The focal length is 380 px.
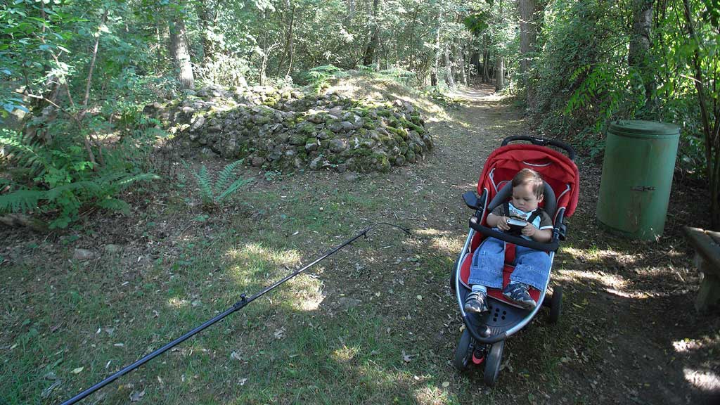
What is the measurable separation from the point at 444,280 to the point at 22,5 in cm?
529

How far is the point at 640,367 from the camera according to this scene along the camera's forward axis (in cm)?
302

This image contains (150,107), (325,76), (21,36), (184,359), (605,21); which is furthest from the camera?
(325,76)

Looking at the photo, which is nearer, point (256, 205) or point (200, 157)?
point (256, 205)

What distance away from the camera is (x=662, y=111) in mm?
5355

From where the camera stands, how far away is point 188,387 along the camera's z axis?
2.83 metres

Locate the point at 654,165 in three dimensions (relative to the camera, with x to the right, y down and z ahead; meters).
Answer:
(3.46, -0.43, 4.41)

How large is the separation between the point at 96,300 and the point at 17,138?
218cm

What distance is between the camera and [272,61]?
595 inches

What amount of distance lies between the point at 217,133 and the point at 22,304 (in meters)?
4.62

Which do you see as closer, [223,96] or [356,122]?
[356,122]

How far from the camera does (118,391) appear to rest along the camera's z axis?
280 cm

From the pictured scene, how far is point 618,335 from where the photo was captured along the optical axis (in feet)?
11.0

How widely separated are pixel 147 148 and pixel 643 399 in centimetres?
622

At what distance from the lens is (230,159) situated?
723cm

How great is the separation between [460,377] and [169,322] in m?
2.60

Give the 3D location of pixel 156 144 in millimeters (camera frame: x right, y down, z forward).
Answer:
(-3859, -1100, 7113)

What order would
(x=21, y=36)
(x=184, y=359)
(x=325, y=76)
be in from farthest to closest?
(x=325, y=76) → (x=21, y=36) → (x=184, y=359)

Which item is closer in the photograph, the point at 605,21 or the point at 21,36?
the point at 21,36

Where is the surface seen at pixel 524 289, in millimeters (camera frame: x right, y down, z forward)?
(1236, 651, 2812)

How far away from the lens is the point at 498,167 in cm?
376

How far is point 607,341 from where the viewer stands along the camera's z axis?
3.28 metres

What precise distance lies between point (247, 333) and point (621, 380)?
3.07 meters
